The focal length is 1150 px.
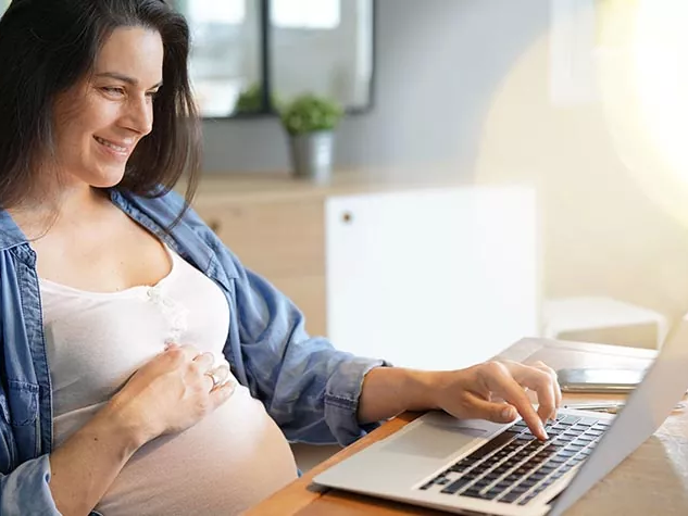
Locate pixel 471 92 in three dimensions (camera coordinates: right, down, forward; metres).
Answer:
(0.41, -0.53, 3.75)

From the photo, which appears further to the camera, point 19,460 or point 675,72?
point 675,72

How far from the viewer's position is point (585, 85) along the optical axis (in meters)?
3.56

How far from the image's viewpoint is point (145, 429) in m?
1.33

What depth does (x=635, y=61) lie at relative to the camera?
3380mm

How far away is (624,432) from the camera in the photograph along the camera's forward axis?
1052mm

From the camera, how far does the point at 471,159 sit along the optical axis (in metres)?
3.75

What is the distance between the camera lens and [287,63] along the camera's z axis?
3564 millimetres

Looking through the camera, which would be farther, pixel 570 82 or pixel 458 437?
pixel 570 82

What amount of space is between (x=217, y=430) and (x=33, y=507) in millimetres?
277

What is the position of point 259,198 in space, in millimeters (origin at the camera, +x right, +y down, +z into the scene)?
(-226, -159, 3072)

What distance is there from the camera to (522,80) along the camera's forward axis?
369 centimetres

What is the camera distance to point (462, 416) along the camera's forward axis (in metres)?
1.33

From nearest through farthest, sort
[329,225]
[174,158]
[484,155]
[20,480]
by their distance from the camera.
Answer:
[20,480], [174,158], [329,225], [484,155]

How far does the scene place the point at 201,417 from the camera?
4.65ft

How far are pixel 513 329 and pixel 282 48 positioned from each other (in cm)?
111

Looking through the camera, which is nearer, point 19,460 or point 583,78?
point 19,460

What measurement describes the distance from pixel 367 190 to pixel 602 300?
83cm

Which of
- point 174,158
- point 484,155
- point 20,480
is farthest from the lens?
point 484,155

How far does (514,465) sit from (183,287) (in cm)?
58

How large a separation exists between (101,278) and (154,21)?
34 centimetres

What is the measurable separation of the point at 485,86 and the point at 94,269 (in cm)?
245

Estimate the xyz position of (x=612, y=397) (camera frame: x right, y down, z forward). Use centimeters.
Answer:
(33, 17, 144)
